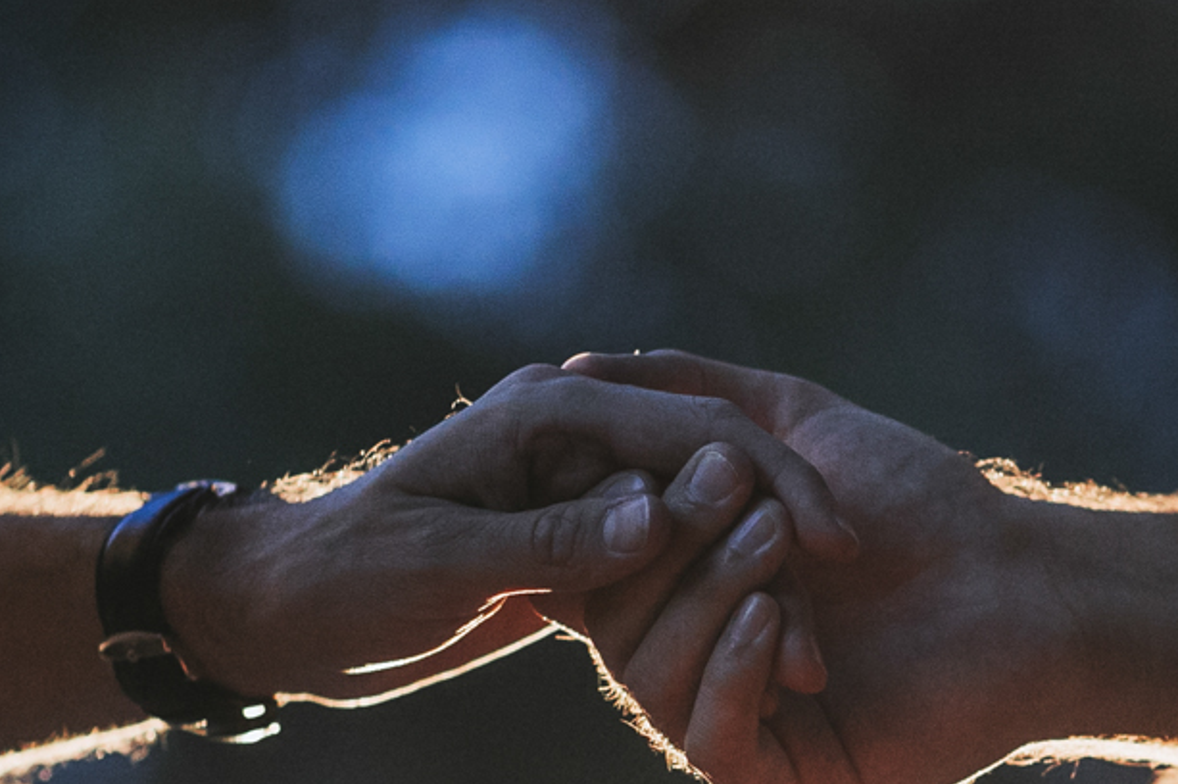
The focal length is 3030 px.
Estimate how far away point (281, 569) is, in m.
0.77
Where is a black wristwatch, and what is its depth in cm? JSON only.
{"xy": [150, 635], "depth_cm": 78.8}
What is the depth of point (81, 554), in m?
0.81
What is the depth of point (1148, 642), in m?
0.75
